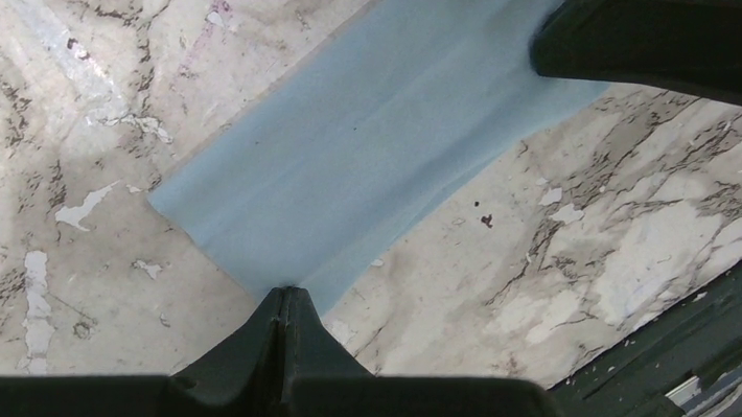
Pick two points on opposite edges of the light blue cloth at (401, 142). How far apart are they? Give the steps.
Physical size ≈ 6.2 cm
Endpoints: (326, 47), (445, 198)
Size in the image = √((445 - 326)² + (198 - 47)²) = 192 px
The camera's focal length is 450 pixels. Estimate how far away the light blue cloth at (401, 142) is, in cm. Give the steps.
Depth = focal length · physical size / size in the image = 450 · 6.2 / 192 = 14.5 cm
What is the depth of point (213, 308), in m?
0.150
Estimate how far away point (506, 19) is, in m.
0.131
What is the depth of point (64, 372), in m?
0.148
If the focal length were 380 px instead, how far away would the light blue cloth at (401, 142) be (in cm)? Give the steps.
Depth = focal length · physical size / size in the image = 380 · 6.2 / 192 = 12.3 cm
